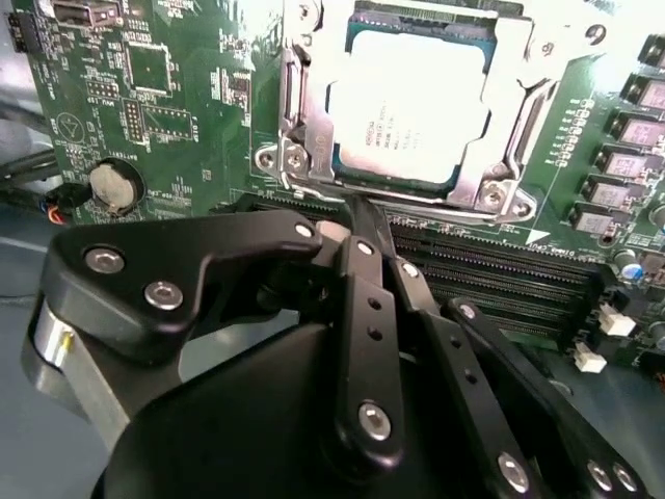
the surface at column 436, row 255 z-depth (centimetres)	16
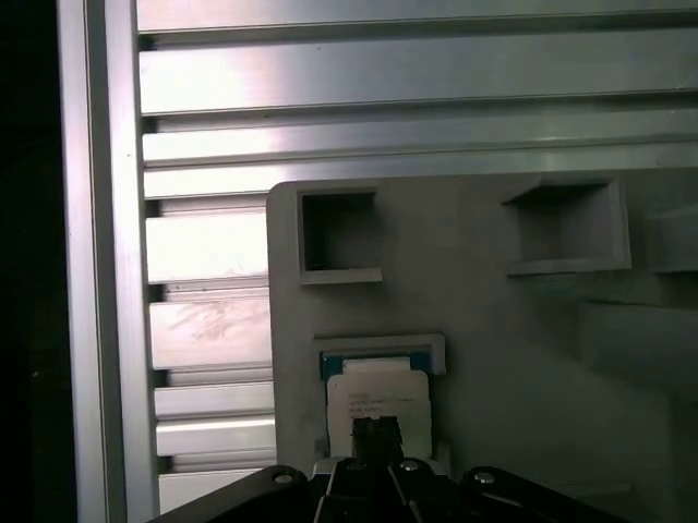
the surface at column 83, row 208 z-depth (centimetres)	20
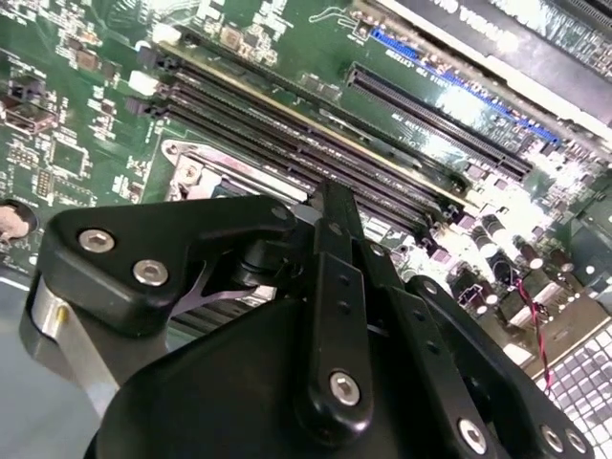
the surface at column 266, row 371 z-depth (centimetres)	7
